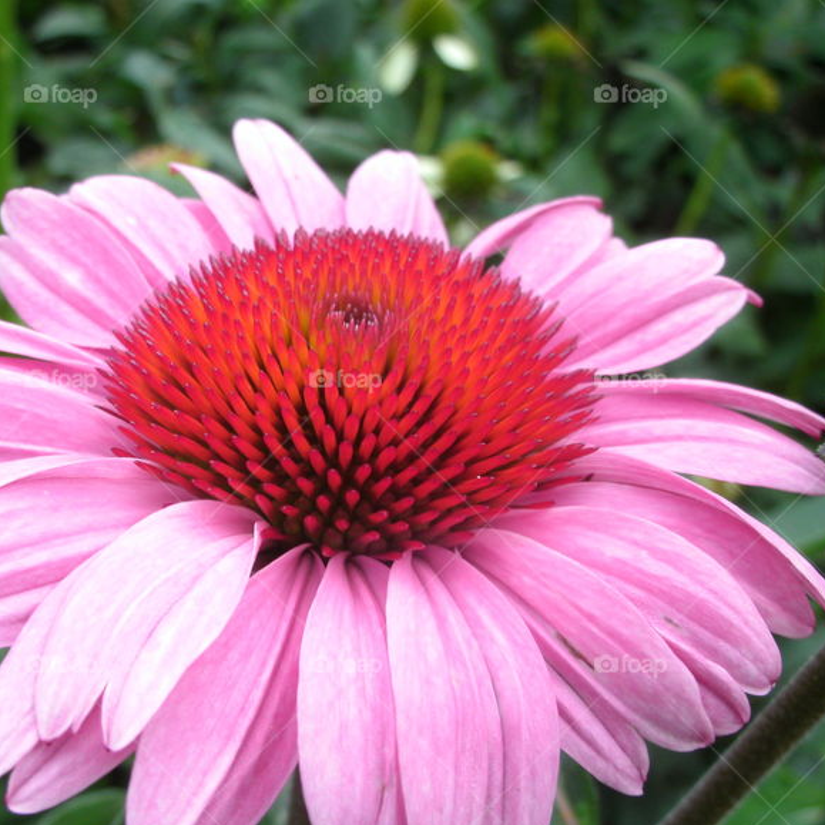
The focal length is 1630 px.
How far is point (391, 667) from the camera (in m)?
0.132
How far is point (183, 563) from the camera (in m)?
0.136
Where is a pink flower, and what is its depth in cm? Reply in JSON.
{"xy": [338, 513], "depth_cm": 14.7}
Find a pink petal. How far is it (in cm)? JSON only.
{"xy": [438, 725], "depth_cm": 12.9}
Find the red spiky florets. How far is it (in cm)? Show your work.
Position in the image: (351, 388)
Opposite edges: (111, 371), (586, 409)
Span in the image = √((586 − 111)² + (409 − 371)²) = 477 px
True span ≈ 4.4 cm
Distance from the camera = focal length × true span / span in the image = 1630 × 4.4 / 477 = 15.0 cm
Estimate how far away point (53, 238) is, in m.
0.165
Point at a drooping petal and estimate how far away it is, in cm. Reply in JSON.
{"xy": [215, 715], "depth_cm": 13.2}
